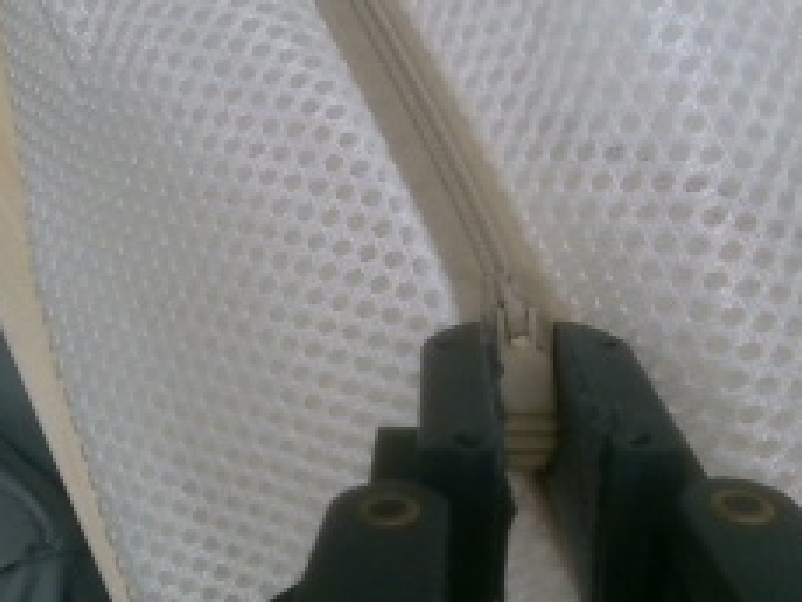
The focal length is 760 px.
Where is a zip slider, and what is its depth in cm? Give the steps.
Pixel: (523, 330)
Endpoints: (513, 281), (539, 469)
Span in the image = sqrt((539 - 513)^2 + (469 - 281)^2) = 190 px
Actual span: about 2.7 cm
Depth = focal length * actual span / span in the image = 760 * 2.7 / 190 = 10.8 cm
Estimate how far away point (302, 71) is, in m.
0.120
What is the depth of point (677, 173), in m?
0.111
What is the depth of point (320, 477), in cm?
10.5
